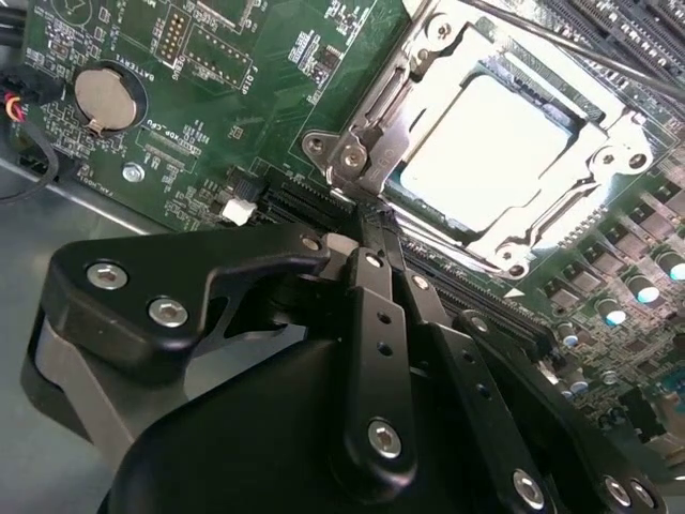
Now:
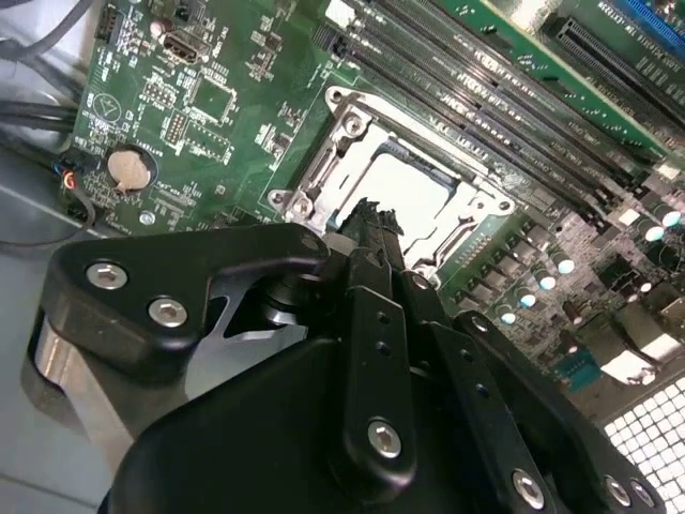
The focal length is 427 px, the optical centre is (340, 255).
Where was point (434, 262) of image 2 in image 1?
[526, 241]
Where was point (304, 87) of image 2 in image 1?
out of view
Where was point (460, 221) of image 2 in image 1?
[575, 181]
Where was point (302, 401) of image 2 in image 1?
on the gripper
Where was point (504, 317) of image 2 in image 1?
[611, 315]
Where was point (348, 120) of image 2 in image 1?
[433, 22]
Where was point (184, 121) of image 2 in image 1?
[186, 25]
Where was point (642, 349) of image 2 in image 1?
out of view
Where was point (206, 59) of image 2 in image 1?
out of view
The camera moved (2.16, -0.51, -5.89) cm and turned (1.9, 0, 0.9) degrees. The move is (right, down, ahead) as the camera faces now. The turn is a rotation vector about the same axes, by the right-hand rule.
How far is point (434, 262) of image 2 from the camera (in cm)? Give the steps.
Same point in image 1: (526, 241)
Lens distortion: small
Corrected for the turn = (526, 241) rotated by (-1.9, 0, -0.9) degrees = (526, 252)
Disparity in x = 526 - 434 = 92 px
Pixels from centre = 526 - 340 = 186 px
Depth = (focal length * move right - pixels from centre * move ahead) / disparity = (427 * 2.16 - 186 * (-5.89)) / 92 = (922.32 - (-1095.54)) / 92 = 2017.86 / 92 = 21.9 cm
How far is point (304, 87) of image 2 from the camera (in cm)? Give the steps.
Same point in image 1: out of view, so can't triangulate
Depth ≈ 17.9 cm
